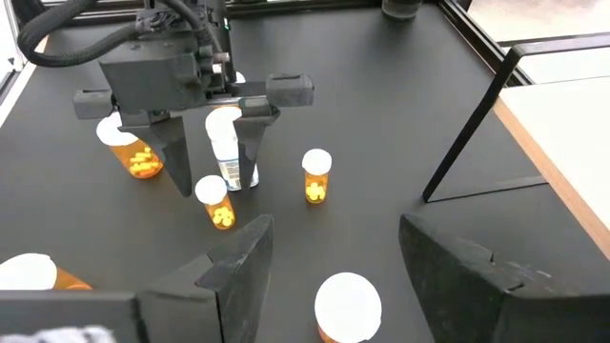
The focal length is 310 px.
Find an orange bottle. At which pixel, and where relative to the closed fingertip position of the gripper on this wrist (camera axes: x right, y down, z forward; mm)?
[347, 307], offset (17, 71, 97)

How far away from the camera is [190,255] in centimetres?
29.6

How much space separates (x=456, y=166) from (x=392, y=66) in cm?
19.9

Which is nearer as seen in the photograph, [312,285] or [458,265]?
[458,265]

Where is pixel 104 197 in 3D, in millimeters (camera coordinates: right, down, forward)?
(-220, 27, 333)

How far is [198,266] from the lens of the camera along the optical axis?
6.7 cm

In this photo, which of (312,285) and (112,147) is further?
(112,147)

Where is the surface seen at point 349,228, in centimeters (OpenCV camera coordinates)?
(4.4, 5.6, 31.4)

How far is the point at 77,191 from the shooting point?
338mm

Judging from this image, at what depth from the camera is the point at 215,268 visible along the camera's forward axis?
0.066m

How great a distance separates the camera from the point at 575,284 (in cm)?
28.2

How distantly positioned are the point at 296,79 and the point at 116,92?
0.370 ft

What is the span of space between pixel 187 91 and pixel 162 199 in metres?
0.190

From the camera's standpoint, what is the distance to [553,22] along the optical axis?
2119 millimetres

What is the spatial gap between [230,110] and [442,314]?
0.836 feet

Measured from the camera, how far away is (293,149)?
37.6cm

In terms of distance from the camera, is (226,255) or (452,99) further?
(452,99)

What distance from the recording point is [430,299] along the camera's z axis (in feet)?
0.276
